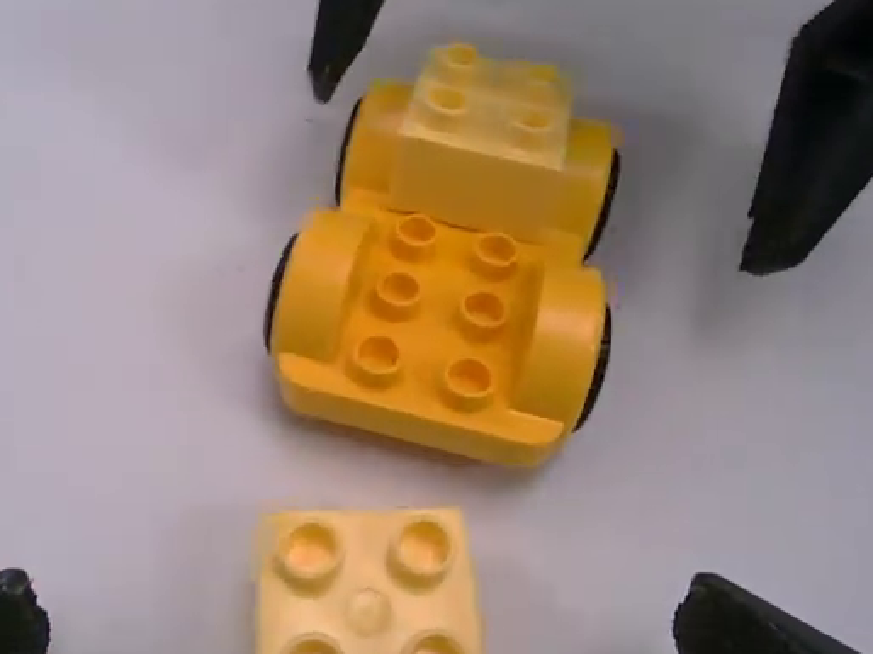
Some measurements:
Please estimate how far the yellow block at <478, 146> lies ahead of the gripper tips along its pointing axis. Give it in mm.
62 mm
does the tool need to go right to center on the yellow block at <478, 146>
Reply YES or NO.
YES
